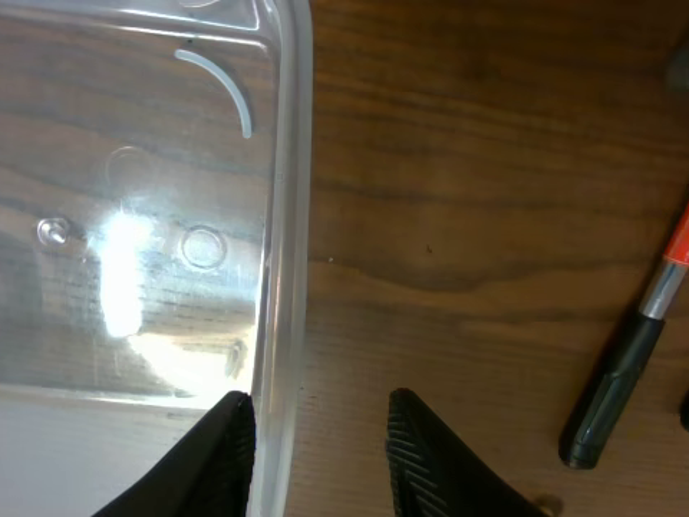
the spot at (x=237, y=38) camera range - 0.161 m
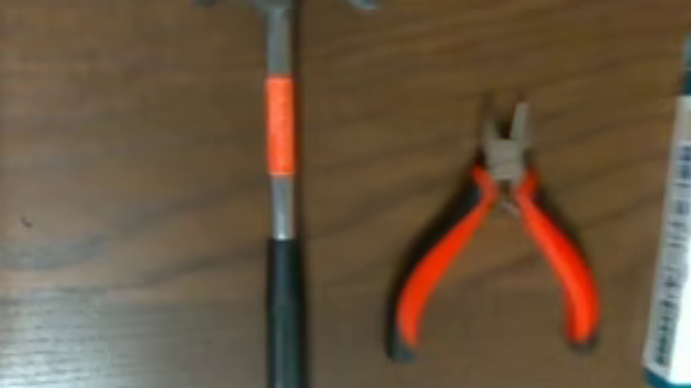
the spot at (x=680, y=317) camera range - 0.299 m
